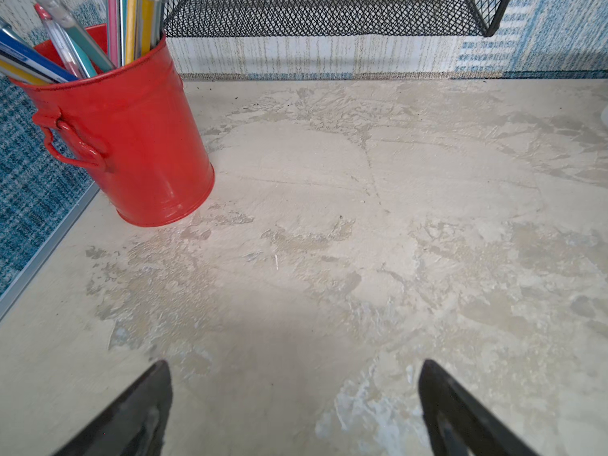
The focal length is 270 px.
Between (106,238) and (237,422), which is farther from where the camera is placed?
(106,238)

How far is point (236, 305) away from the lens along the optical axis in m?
0.187

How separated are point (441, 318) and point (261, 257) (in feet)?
0.418

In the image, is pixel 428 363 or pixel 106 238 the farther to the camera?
pixel 106 238

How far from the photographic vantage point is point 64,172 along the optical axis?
0.307m

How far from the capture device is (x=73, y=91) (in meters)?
0.144

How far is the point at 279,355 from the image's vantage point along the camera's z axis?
0.167 meters

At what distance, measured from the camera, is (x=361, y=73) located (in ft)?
1.244

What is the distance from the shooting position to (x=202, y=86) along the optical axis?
37.2cm

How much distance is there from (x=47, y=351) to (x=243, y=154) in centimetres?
20.8

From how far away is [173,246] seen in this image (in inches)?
8.57

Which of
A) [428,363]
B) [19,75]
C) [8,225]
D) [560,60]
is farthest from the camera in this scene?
[560,60]

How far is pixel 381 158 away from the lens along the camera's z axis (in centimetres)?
26.4

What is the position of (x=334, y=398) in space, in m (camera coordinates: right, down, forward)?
(0.017, 0.087, 0.153)

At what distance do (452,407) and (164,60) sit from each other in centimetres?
22.4

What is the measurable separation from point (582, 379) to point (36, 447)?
0.294 meters

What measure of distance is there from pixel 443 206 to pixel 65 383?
28.5 centimetres

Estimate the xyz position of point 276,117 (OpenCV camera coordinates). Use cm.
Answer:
(-3.3, -12.3, 31.6)

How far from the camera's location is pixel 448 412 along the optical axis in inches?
3.29

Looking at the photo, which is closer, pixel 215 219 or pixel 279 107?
pixel 215 219

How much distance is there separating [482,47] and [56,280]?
0.506 m

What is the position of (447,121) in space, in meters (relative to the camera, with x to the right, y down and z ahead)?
(0.155, -0.109, 0.294)

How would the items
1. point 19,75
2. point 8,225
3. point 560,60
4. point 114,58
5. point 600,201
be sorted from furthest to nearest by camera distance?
1. point 560,60
2. point 8,225
3. point 600,201
4. point 114,58
5. point 19,75
